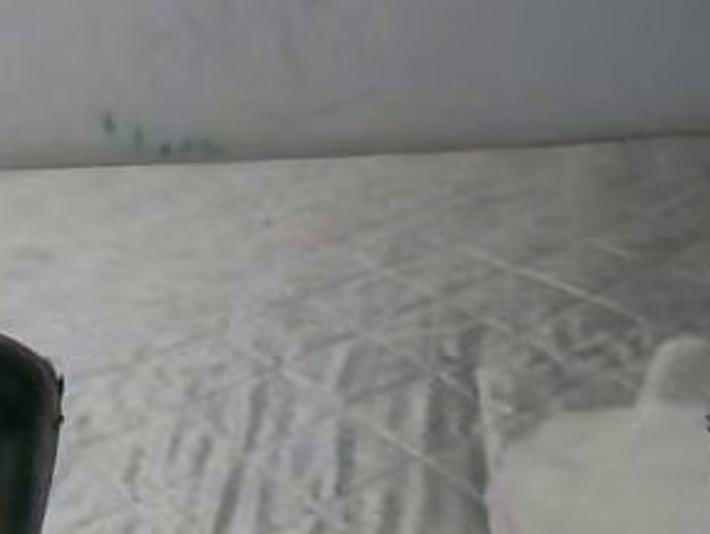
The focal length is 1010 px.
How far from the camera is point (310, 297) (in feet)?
3.203

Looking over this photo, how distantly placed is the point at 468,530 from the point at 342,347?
0.867ft

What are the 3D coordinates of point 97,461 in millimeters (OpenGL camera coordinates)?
(-199, -150, -760)

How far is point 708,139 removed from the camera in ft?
4.065

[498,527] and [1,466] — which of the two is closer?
[1,466]

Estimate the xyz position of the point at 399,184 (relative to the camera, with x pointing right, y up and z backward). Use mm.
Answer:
(51, 98, -1225)

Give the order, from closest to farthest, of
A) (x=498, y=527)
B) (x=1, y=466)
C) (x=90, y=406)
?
(x=1, y=466), (x=498, y=527), (x=90, y=406)

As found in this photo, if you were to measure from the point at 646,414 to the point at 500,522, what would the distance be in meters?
0.095

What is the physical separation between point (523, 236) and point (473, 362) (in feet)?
0.818

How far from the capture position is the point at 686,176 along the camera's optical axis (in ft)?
3.769

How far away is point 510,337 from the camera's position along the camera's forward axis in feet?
2.869

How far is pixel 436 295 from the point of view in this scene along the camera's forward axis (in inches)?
37.70

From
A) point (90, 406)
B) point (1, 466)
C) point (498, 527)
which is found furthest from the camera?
point (90, 406)

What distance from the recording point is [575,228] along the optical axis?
1.062 metres

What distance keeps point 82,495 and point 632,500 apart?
1.372 feet

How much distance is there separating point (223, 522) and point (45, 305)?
42.8cm

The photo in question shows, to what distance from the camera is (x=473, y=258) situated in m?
1.021

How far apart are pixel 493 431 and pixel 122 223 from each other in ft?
2.008

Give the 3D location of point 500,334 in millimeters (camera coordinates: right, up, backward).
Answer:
(125, -60, -880)

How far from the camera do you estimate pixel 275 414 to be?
80.1 cm

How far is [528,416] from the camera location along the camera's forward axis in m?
0.770
